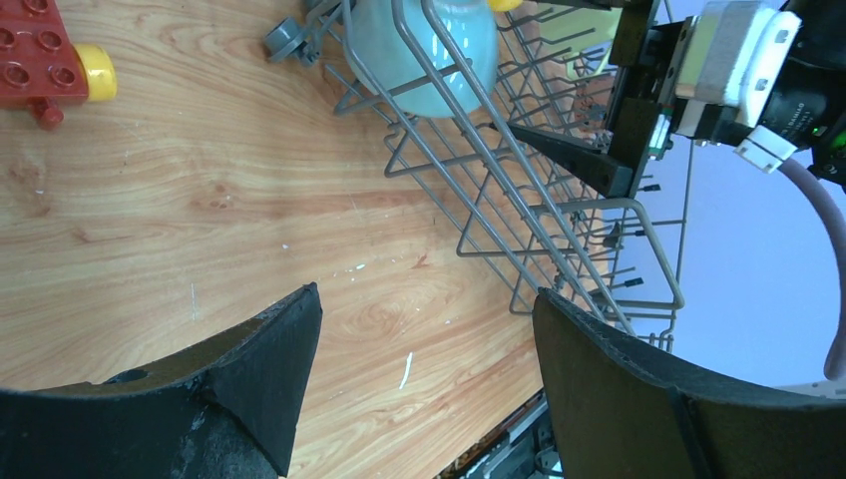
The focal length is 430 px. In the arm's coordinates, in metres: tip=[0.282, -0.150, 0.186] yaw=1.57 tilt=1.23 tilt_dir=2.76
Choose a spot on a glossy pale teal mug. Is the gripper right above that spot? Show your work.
Glossy pale teal mug: pixel (386, 57)
Going straight down, the gripper lands at: (217, 302)
Error right in the picture ≈ 0.055 m
Error up in the picture ≈ 0.157 m
Picture right, in the arm's axes = (cos(yaw), sin(yaw)) = (cos(1.57), sin(1.57)) = (0.001, 1.000)
Picture up, in the arm's axes = (-sin(yaw), cos(yaw)) = (-1.000, 0.001)
Move = error right * picture right + error up * picture up = 0.055 * (0.001, 1.000) + 0.157 * (-1.000, 0.001) = (-0.157, 0.055) m
Goal = tip + move = (0.282, -0.150) + (-0.157, 0.055) = (0.125, -0.095) m
Length of the move = sqrt((-0.157)^2 + 0.055^2) = 0.166 m
Lined up (within 0.02 m)? 0.166 >= 0.02, so no
